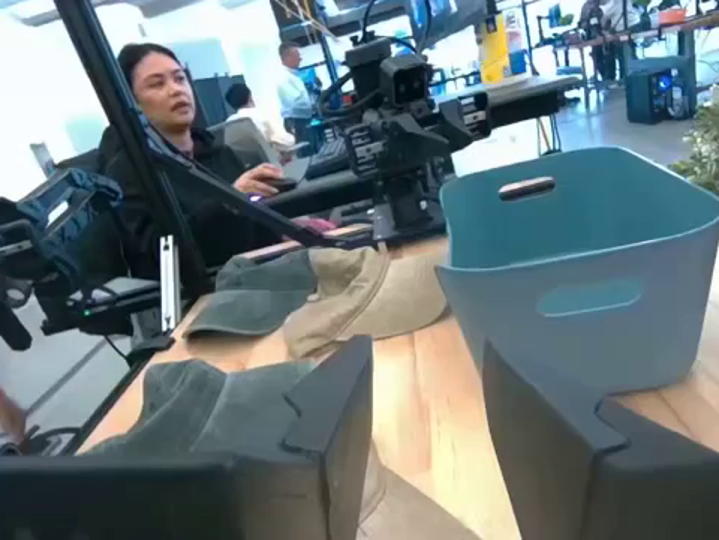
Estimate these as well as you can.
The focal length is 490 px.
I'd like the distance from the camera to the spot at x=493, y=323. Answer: 30.7 centimeters
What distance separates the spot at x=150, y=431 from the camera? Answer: 36.0 centimeters
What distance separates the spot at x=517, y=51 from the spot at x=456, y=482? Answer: 110.6 centimeters
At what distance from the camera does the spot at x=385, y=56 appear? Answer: 59.0 centimeters
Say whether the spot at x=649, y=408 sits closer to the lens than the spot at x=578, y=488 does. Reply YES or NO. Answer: NO
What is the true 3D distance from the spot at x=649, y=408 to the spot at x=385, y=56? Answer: 47.9 centimeters
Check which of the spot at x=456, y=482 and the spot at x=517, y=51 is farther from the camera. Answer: The spot at x=517, y=51
